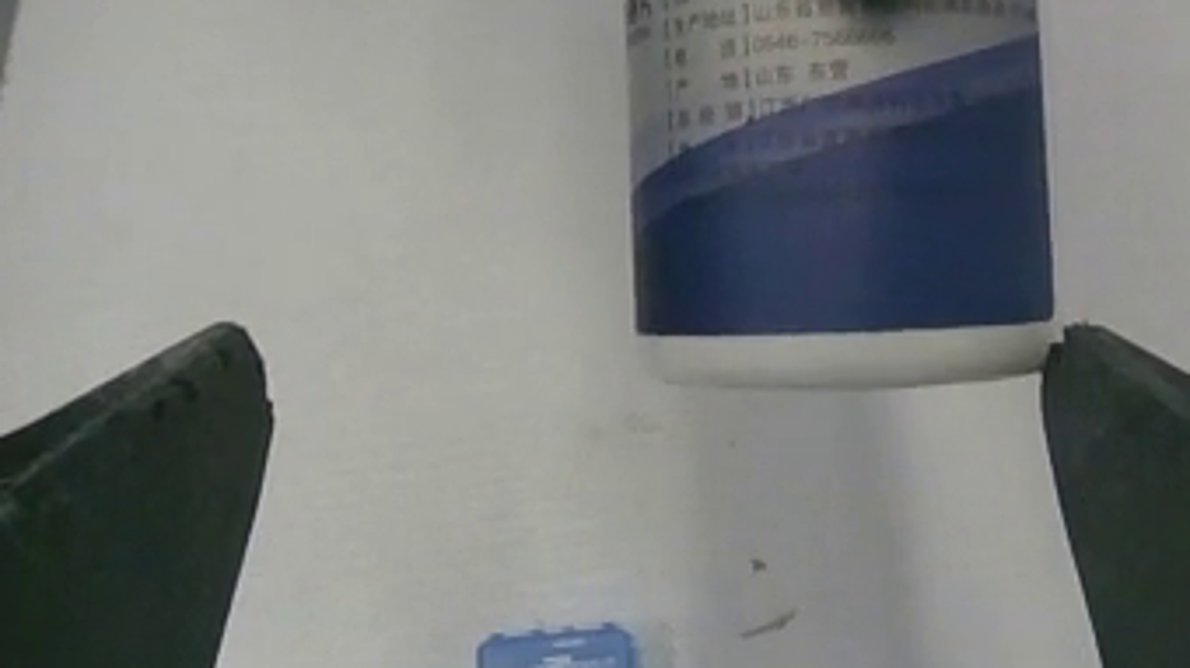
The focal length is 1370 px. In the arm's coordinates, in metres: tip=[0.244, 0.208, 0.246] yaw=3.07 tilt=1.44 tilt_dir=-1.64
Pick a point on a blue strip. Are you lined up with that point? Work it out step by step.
Blue strip: pixel (911, 222)
Going straight down, the gripper lands at: (657, 356)
Gap right in the picture ≈ 0.027 m
Gap up in the picture ≈ 0.007 m
Picture right, in the arm's axes = (cos(yaw), sin(yaw)) = (cos(3.07), sin(3.07)) = (-0.997, 0.072)
Picture up, in the arm's axes = (-sin(yaw), cos(yaw)) = (-0.072, -0.997)
Move = gap right × picture right + gap up × picture up = 0.027 × (-0.997, 0.072) + 0.007 × (-0.072, -0.997) = (-0.027, -0.005) m
Target = tip + move = (0.244, 0.208) + (-0.027, -0.005) = (0.217, 0.203) m
Distance to move = √((-0.027)² + (-0.005)²) = 0.027 m
Lined up (within 0.02 m)? 0.027 ≥ 0.02, so no
